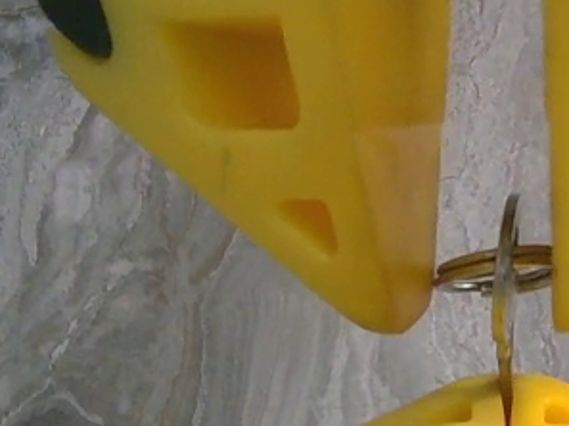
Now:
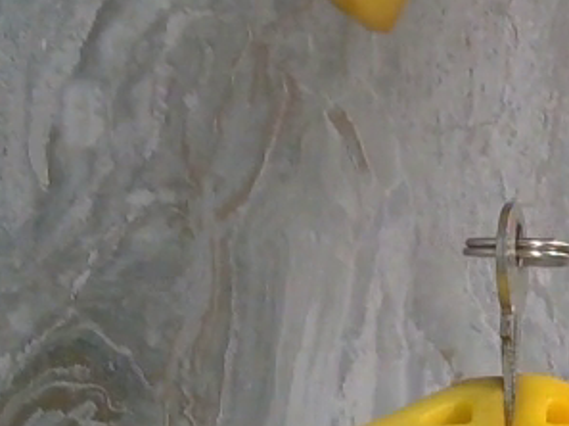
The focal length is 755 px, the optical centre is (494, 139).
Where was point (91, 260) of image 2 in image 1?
[70, 329]
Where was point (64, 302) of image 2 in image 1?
[42, 372]
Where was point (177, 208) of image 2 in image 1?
[153, 275]
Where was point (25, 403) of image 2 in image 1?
out of view
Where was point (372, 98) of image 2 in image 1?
hidden
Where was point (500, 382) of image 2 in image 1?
on the gripper
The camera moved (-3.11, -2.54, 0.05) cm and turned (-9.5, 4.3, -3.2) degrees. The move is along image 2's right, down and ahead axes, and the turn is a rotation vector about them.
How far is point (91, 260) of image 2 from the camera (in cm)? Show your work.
In image 1: (70, 329)
Lens distortion: small
Without the rotation = (70, 329) rotated by (9.5, -4.3, 3.2) degrees = (-3, 180)
Shift in x = -3 - 91 = -94 px
Pixels from centre = -3 - 494 = -497 px
Depth = (focal length * move right - pixels from centre * move ahead) / shift = (755 * (-3.11) - (-497) * 0.05) / (-94) = (-2348.05 - (-24.85)) / (-94) = -2323.2 / (-94) = 24.7 cm
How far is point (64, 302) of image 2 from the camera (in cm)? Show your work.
In image 1: (42, 372)
Lens distortion: too large to triangulate
Depth by eye ~ 24.0 cm
